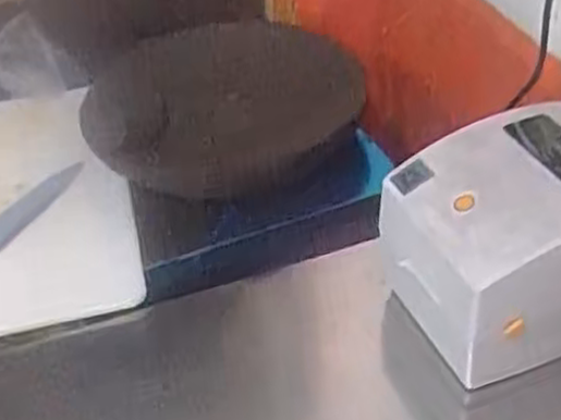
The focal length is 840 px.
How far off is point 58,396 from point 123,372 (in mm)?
64

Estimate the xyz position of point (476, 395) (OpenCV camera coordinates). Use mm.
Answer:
(177, 168, 747)

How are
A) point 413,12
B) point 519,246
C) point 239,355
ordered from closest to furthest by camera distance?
point 519,246
point 239,355
point 413,12

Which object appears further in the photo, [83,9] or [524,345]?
[83,9]

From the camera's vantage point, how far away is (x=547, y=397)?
772 millimetres

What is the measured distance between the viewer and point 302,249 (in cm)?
95.8

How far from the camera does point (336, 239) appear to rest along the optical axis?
38.23 inches

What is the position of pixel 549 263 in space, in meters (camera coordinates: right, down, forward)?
(0.214, 0.043, 0.657)

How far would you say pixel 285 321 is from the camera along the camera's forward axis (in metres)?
0.83

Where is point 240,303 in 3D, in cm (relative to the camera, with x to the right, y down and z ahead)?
(-4.1, 9.4, 84.6)

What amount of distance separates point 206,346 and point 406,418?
0.21 metres

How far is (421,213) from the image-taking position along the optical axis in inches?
28.63

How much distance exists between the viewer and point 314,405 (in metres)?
0.81

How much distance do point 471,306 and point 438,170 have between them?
0.420 feet

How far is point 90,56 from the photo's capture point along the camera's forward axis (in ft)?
3.61

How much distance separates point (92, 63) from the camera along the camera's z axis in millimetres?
1092

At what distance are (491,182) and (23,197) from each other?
1.759ft

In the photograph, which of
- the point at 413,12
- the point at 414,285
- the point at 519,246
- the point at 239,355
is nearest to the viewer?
the point at 519,246

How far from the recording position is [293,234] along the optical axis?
953 mm

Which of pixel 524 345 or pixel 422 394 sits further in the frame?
pixel 422 394

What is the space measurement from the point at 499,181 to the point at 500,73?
0.45 m

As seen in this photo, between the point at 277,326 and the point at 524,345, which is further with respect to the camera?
the point at 277,326

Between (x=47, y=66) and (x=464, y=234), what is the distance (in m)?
0.65
